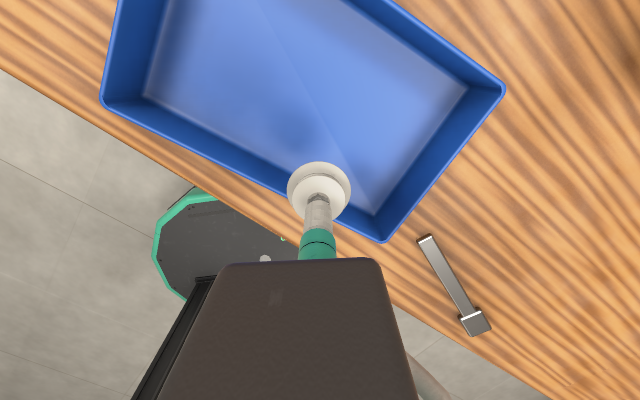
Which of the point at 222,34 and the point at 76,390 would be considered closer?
the point at 222,34

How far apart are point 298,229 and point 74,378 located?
2190 mm

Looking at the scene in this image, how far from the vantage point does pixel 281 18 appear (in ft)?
0.72

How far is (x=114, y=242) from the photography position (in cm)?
120.1

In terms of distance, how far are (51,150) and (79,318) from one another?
0.91 metres

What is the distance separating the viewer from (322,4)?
0.22 metres

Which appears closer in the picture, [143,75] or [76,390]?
[143,75]

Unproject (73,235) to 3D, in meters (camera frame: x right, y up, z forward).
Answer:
(-1.072, -0.154, 1.184)

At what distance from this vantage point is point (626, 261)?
1.099 ft

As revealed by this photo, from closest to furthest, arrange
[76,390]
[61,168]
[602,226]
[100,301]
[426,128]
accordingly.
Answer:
[426,128] → [602,226] → [61,168] → [100,301] → [76,390]

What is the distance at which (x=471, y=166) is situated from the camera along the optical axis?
0.921ft

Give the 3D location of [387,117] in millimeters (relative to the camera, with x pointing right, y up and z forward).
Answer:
(63, 77, 253)

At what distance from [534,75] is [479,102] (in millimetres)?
77

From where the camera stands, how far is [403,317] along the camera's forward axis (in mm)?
1412

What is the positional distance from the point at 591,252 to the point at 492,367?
170.4 cm

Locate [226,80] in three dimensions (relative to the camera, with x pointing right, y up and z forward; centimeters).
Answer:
(-8.2, 10.5, 23.9)

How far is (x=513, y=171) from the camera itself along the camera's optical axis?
0.28 m

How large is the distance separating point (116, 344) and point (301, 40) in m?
1.91

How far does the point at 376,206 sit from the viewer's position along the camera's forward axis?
0.963ft

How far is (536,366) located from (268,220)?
0.47 meters

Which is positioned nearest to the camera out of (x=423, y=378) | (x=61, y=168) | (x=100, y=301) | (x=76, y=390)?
(x=423, y=378)

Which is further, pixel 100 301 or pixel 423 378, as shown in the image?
pixel 100 301

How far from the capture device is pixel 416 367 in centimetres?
7.6
